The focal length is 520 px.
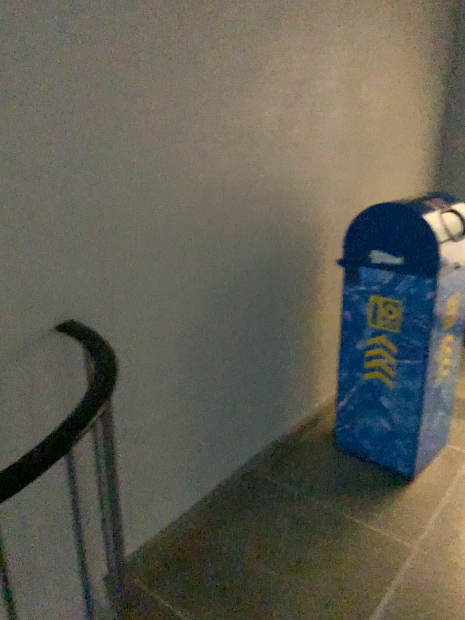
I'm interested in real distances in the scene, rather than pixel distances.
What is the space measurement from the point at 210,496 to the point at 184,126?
132 cm

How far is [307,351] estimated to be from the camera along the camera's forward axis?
232 centimetres

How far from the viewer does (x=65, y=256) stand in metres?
1.25

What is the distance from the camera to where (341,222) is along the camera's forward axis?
2.34 meters

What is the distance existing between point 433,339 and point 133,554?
1275 mm

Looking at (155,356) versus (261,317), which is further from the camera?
(261,317)

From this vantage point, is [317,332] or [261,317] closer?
[261,317]

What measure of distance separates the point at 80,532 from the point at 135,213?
2.96ft

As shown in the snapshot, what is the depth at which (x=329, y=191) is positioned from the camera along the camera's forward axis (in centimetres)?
218

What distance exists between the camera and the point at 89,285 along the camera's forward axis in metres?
1.33

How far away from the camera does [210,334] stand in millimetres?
1765

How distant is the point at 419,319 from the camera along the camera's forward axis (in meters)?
1.91

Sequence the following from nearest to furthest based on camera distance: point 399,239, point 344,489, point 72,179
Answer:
point 72,179 < point 399,239 < point 344,489

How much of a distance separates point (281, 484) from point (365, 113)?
1608mm

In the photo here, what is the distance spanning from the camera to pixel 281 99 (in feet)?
5.88

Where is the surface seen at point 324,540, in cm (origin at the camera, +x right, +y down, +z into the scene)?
(32, 82, 179)

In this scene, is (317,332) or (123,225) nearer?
(123,225)

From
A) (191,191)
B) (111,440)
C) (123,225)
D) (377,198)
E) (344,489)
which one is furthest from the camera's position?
(377,198)

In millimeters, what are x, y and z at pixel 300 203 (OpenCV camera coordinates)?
(267, -388, 2027)

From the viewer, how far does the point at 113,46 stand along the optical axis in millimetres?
1238

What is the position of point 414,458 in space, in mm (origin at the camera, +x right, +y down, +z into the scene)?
(726, 614, 2072)

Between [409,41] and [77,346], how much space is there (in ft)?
7.12

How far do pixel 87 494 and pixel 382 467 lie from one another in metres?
1.27
